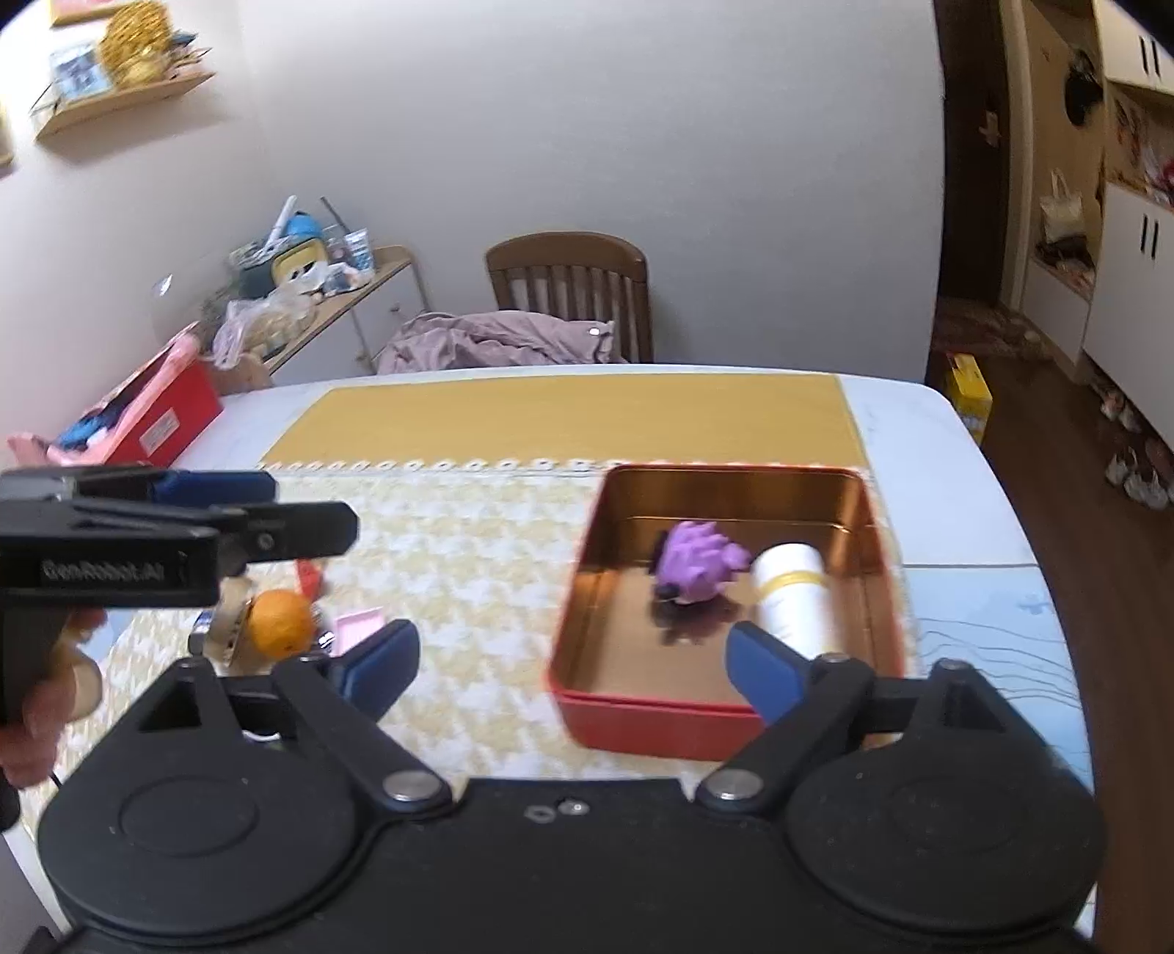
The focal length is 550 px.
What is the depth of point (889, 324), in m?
1.121
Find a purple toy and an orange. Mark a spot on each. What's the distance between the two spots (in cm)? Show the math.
Purple toy: at (695, 561), depth ~ 32.9 cm
Orange: at (283, 614), depth ~ 35.3 cm
Offset across the image ~ 29.0 cm
Depth offset = 35.3 - 32.9 = 2.4 cm
Total distance = sqrt(offset across the image**2 + depth offset**2) = sqrt(29.0**2 + 2.4**2) = 29.1 cm
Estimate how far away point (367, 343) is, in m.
1.112
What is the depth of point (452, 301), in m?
1.342
